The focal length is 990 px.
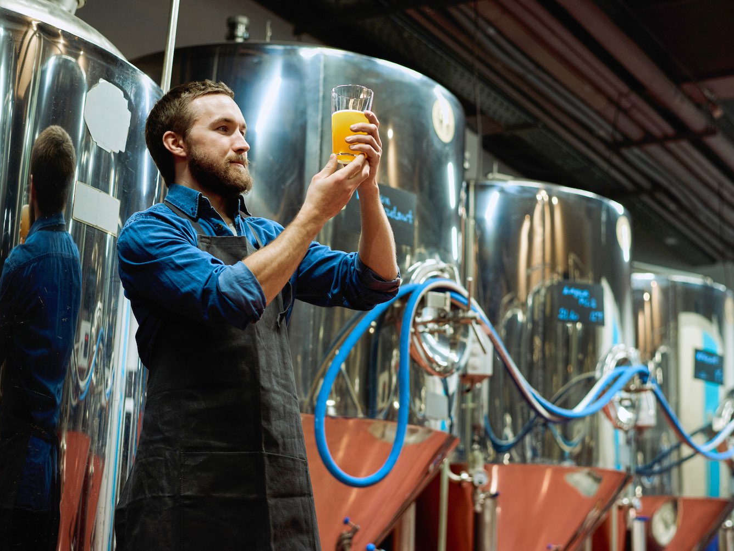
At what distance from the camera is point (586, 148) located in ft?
24.3

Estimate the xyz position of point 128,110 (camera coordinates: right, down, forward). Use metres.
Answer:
(-0.66, -0.46, 2.76)

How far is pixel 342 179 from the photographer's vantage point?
6.46ft

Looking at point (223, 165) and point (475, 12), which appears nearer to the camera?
point (223, 165)

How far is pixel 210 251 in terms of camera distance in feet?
6.62

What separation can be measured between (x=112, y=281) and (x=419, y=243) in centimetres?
134

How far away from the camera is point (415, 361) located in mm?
3594

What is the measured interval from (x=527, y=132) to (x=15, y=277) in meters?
5.11

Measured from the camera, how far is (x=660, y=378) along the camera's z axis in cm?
621

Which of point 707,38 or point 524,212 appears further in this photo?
point 707,38

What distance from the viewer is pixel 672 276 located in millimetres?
6651

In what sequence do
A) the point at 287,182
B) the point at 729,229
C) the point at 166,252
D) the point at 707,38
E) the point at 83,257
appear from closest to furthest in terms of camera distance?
the point at 166,252, the point at 83,257, the point at 287,182, the point at 707,38, the point at 729,229

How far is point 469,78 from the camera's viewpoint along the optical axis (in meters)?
6.12

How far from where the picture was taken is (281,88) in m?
3.52

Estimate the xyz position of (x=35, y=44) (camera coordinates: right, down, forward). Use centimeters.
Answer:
(-83, -58, 250)

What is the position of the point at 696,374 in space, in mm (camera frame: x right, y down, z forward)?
(2146, 644, 6419)

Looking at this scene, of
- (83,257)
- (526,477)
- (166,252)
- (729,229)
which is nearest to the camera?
(166,252)

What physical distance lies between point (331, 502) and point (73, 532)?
1100 millimetres

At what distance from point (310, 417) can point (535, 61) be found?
3395 mm

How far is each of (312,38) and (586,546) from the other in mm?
3208

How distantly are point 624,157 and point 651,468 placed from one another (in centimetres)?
258

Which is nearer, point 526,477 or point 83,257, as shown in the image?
point 83,257

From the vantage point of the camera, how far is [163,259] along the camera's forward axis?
188 centimetres
